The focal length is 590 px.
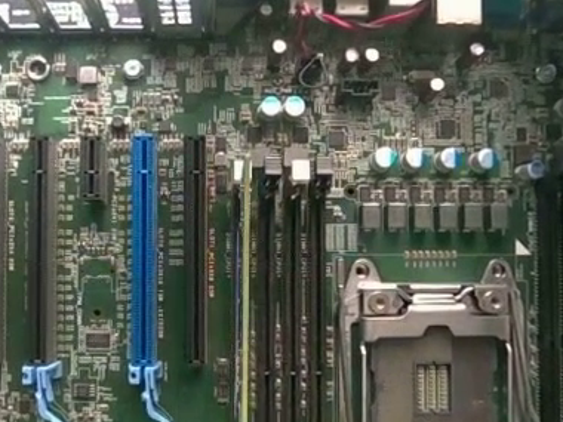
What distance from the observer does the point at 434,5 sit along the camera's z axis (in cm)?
22.7

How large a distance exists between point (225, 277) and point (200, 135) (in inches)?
2.26

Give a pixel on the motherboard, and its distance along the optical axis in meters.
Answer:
(100, 292), 0.228 meters

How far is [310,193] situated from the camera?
0.24m

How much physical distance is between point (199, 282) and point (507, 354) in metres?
0.13

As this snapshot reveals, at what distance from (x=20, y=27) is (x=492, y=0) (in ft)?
0.62

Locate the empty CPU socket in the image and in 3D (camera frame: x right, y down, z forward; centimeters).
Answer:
(434,390), at (6.1, 7.3, 23.8)

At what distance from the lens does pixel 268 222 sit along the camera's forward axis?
0.24 meters

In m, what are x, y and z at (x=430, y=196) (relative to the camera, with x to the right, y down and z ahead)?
(0.060, -0.006, 0.248)

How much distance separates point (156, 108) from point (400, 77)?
0.334ft

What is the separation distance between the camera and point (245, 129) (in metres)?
0.24

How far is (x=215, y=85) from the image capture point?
24.3 cm

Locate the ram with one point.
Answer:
[248, 323]

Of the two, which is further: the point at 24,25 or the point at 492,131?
the point at 492,131

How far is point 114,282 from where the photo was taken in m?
0.23

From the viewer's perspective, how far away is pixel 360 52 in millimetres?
244

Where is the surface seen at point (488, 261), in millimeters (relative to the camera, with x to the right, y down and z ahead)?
(84, 21, 248)

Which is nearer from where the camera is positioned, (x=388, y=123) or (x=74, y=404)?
(x=74, y=404)

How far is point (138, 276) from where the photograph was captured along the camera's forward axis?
0.22 m
